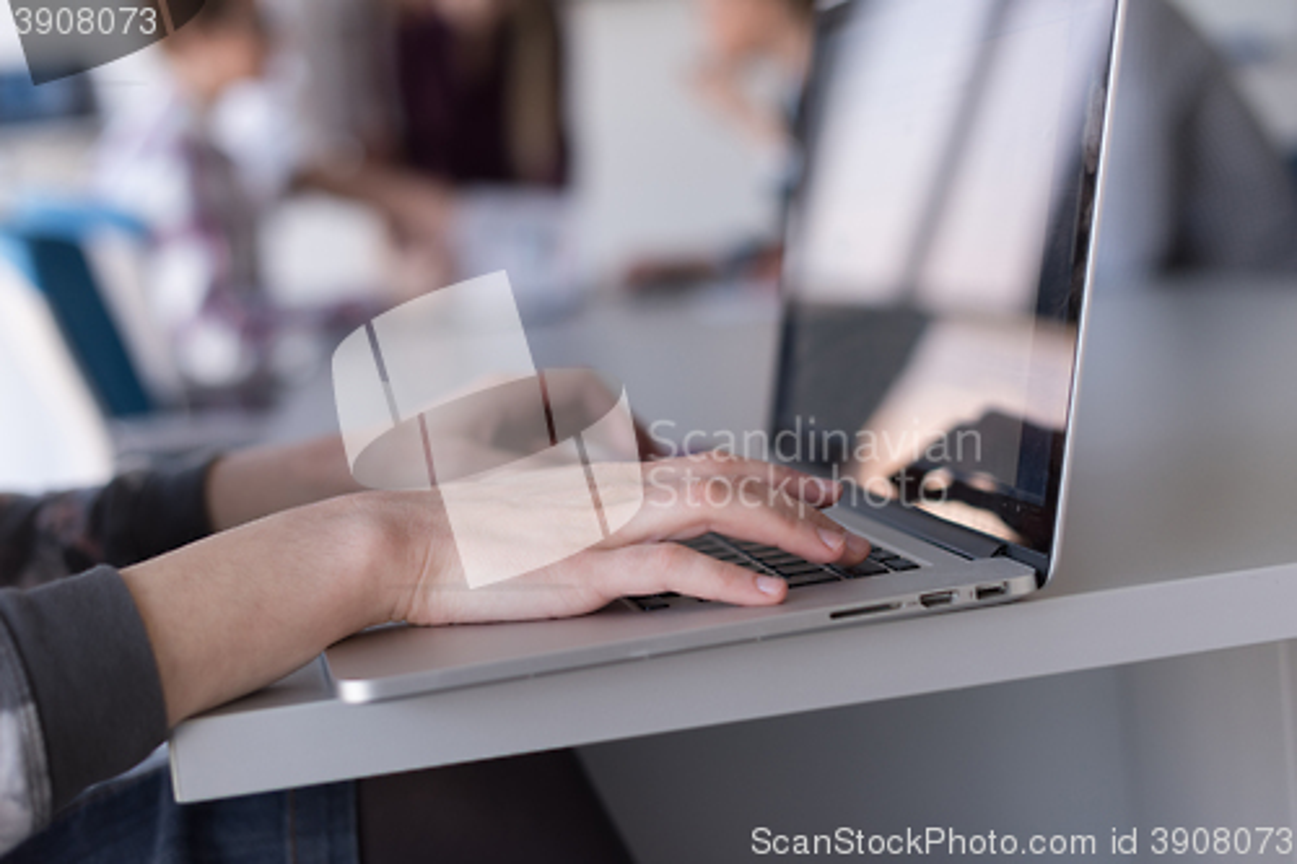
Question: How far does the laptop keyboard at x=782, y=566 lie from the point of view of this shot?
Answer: 55.4 centimetres.

